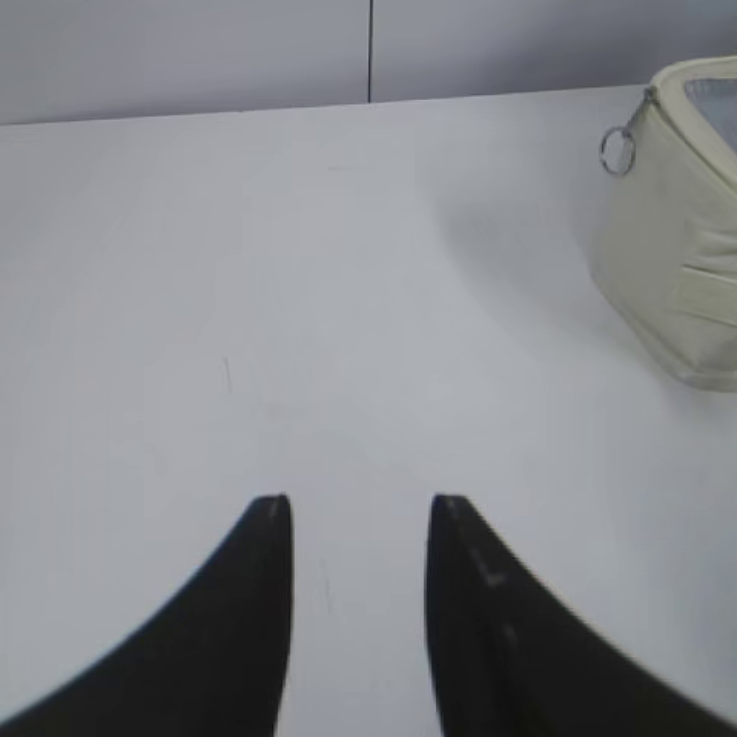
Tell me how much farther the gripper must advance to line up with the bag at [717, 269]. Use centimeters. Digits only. 28.8
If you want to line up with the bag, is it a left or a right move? right
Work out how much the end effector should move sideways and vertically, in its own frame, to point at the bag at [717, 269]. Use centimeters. 19.3 to the right / 3.1 down
